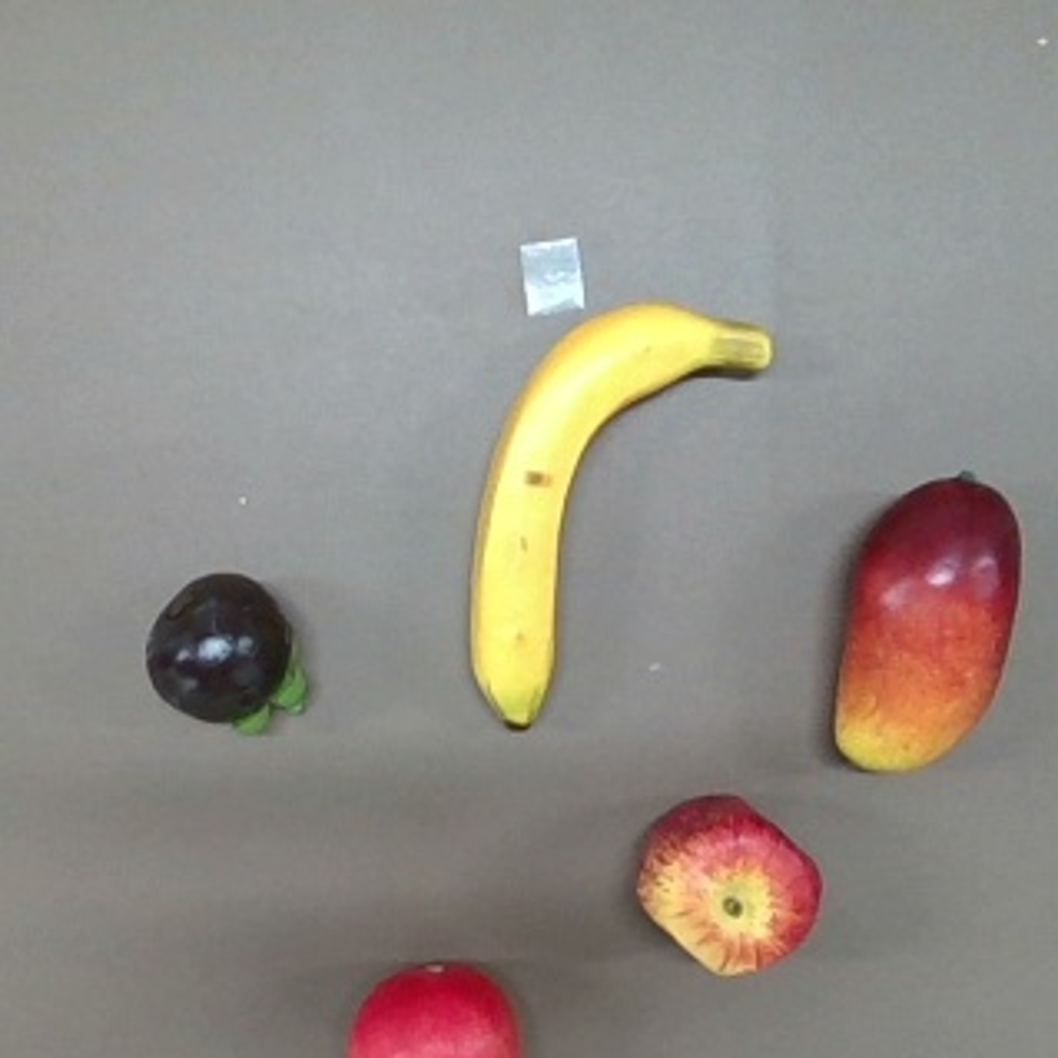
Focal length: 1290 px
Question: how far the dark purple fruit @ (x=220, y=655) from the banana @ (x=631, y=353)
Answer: Approx. 20.1 cm

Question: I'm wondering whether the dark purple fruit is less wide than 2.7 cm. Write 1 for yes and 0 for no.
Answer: 0

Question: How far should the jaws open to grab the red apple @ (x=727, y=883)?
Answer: Approx. 7.3 cm

